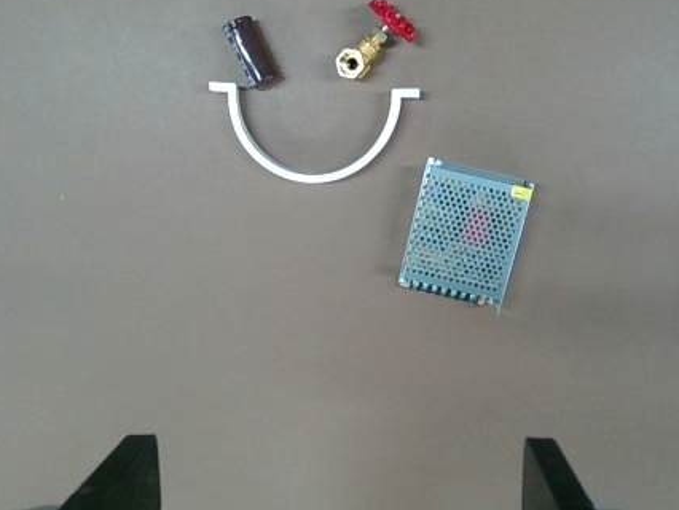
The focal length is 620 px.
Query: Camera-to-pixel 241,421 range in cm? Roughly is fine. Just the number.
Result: 68
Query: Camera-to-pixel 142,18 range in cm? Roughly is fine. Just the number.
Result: 60
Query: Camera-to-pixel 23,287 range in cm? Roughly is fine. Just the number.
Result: 67
